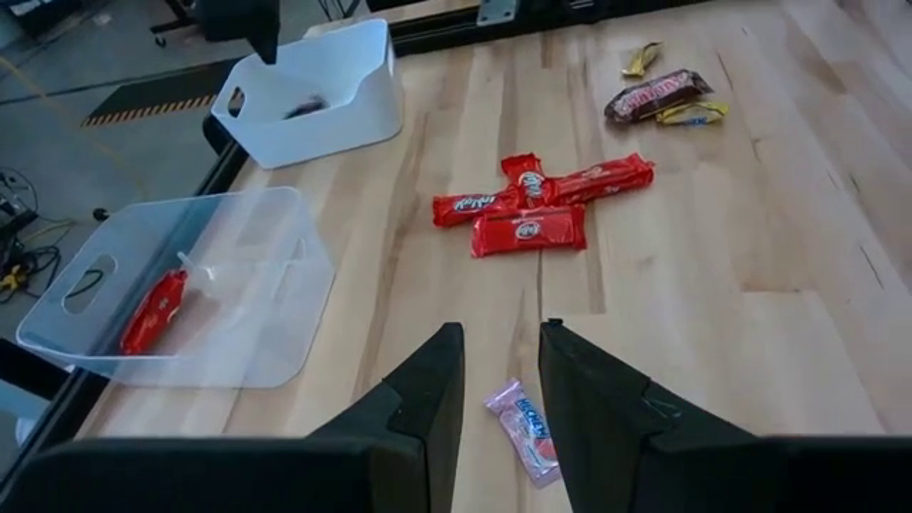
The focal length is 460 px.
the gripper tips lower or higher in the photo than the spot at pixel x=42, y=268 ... lower
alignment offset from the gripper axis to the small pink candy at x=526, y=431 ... right 2.9 cm / down 13.2 cm
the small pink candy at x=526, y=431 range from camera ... 27.3 cm
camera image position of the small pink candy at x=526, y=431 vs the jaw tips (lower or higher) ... lower
